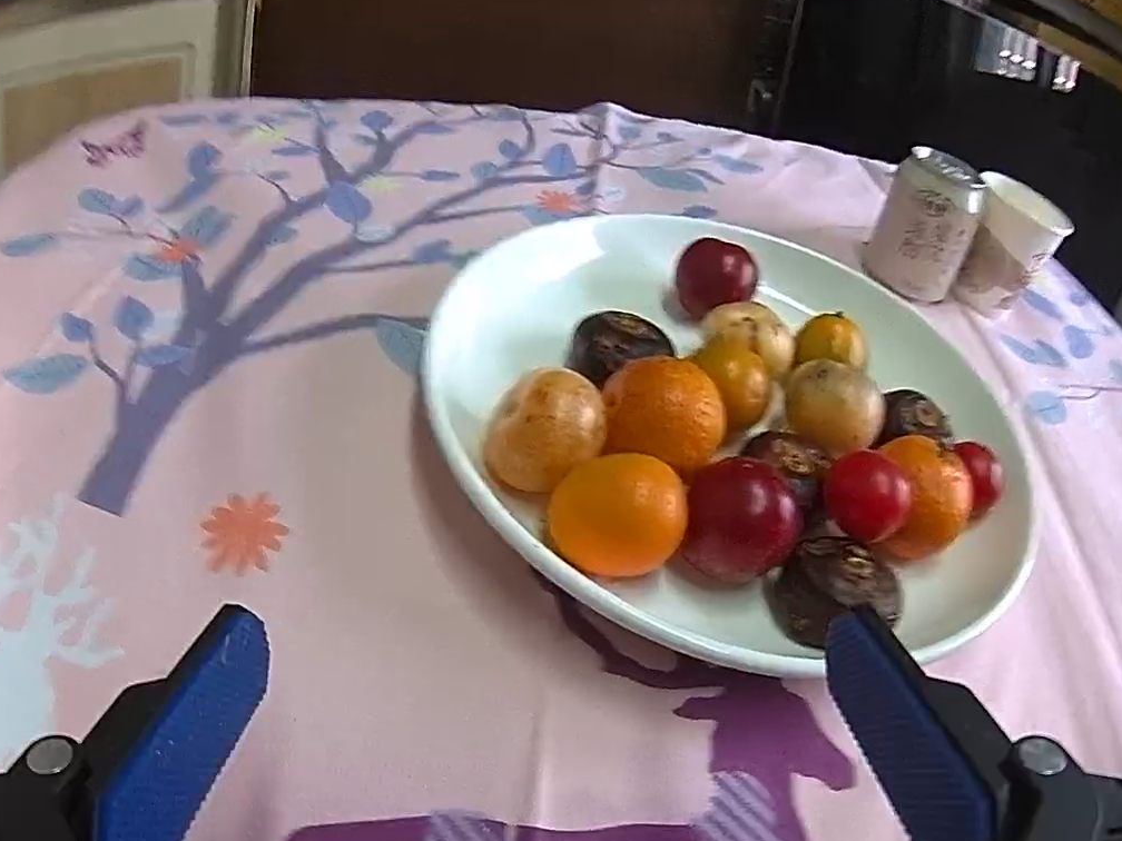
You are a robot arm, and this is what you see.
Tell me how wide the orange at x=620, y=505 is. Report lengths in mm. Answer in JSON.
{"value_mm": 40}
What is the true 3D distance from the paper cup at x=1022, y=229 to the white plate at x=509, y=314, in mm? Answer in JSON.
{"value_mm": 333}
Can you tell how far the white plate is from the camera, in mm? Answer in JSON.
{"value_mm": 289}
